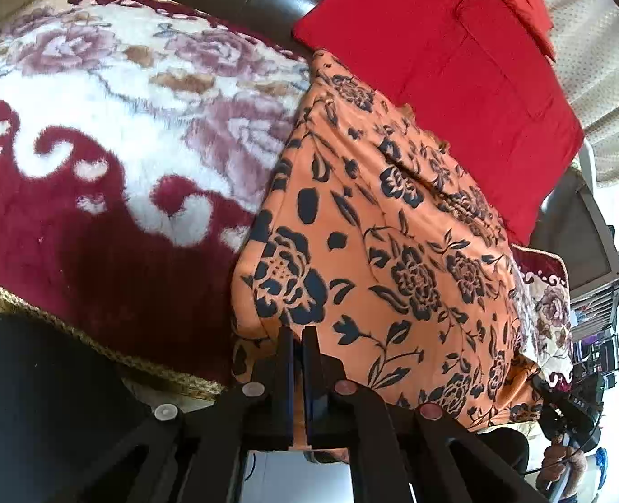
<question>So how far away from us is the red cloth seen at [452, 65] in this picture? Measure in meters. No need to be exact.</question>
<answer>I'd estimate 0.45 m.</answer>
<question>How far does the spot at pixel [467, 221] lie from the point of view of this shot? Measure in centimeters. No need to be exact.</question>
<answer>About 34 cm from the camera.</answer>
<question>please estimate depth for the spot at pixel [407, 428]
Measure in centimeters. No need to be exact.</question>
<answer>Looks like 6 cm.</answer>
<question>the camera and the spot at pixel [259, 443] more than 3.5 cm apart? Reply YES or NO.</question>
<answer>YES</answer>
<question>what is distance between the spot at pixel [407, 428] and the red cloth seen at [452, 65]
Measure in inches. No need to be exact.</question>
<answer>I get 26 in.</answer>
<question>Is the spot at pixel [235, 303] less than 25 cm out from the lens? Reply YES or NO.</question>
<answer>YES</answer>
